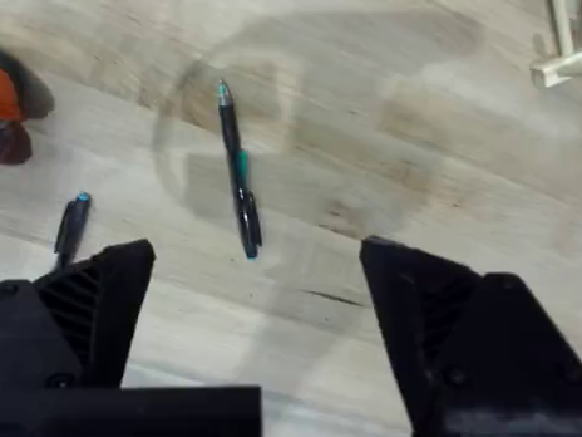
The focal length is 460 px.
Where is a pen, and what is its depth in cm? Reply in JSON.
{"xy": [246, 214], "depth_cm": 37.2}
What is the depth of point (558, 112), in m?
0.369
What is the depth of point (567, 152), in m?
0.380
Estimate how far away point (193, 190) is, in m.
0.372
